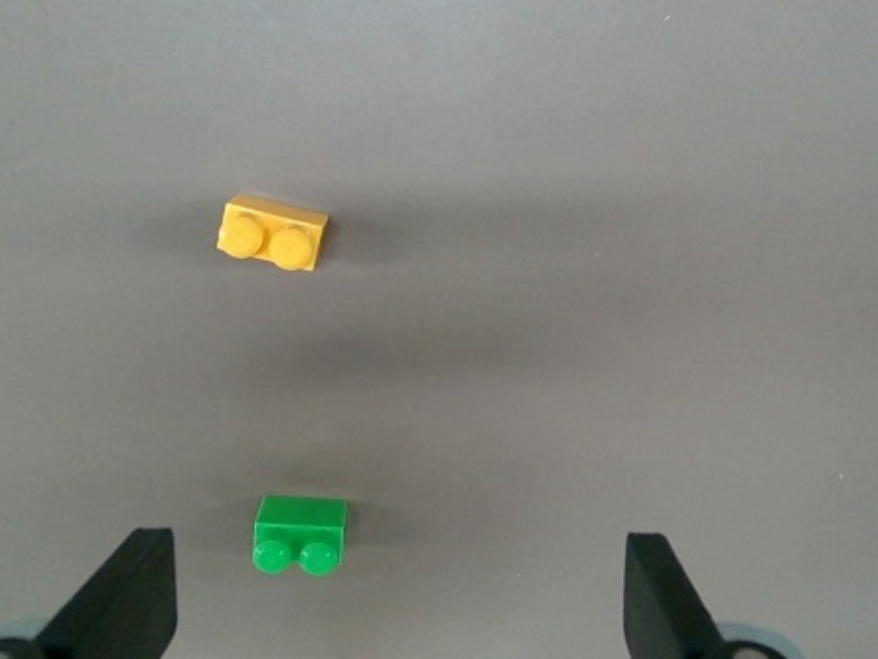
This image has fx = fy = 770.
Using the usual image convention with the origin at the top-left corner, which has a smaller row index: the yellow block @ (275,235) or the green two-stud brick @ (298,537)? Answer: the yellow block
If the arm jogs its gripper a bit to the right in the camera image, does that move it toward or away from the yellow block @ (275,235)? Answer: away from
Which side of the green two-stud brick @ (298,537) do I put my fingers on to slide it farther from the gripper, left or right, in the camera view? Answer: right
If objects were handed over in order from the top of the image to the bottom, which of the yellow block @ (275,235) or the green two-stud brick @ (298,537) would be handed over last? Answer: the green two-stud brick
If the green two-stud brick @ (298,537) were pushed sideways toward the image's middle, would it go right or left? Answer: right
